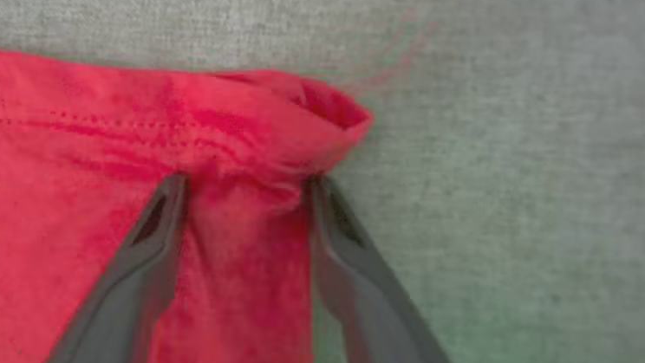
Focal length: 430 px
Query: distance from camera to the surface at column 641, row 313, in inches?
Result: 4.3 inches
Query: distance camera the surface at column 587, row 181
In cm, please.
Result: 10.4 centimeters
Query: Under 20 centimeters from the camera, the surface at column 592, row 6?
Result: Yep
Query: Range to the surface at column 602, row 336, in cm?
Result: 10.8 centimeters
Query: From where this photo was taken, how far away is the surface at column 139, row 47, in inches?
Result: 4.3 inches
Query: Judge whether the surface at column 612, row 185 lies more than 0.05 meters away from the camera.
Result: Yep
